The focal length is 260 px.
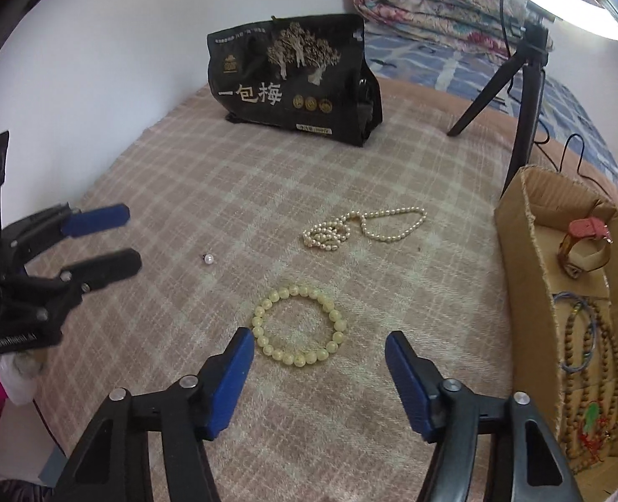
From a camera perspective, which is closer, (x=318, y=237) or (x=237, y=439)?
(x=237, y=439)

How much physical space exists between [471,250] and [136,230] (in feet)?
1.134

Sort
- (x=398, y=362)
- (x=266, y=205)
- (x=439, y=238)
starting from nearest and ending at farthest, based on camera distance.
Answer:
(x=398, y=362) < (x=439, y=238) < (x=266, y=205)

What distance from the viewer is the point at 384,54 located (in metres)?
0.525

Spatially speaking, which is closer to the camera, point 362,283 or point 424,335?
point 424,335

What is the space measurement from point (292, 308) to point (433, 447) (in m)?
0.140

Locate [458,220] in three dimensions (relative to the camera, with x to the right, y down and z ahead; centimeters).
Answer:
(13.2, -2.8, 20.0)

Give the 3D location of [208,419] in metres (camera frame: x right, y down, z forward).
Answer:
(-0.029, 0.047, 0.057)

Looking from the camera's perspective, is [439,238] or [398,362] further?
[439,238]

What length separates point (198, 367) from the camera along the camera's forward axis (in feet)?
0.543

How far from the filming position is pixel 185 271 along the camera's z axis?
21.2cm

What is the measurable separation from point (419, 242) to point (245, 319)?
0.485ft

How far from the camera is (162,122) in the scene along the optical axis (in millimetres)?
413

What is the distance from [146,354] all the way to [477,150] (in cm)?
41.5

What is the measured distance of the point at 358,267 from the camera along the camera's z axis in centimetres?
19.0

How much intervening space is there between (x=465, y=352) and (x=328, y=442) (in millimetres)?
109

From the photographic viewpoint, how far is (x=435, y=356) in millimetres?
145

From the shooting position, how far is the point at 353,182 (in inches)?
9.42

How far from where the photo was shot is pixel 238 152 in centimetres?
29.4

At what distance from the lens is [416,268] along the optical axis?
0.183 meters

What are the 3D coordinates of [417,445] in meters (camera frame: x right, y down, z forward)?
(0.067, 0.121, 0.115)

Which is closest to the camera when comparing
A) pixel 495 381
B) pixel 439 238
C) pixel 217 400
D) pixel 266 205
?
pixel 217 400

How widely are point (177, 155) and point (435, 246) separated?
349mm
